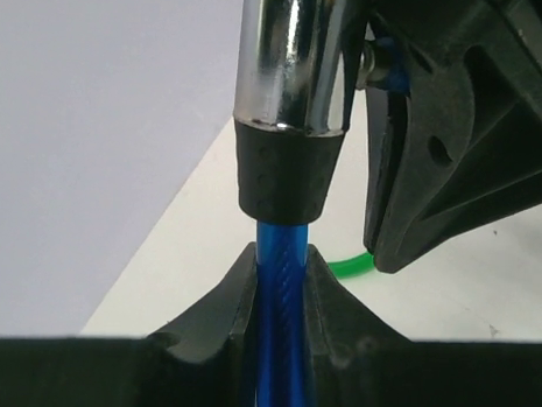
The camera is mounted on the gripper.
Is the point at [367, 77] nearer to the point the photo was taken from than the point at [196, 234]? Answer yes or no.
Yes.
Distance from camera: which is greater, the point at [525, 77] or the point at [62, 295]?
point at [62, 295]
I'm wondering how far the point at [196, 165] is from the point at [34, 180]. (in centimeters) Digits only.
18.7
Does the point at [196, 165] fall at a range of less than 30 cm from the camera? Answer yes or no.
No.
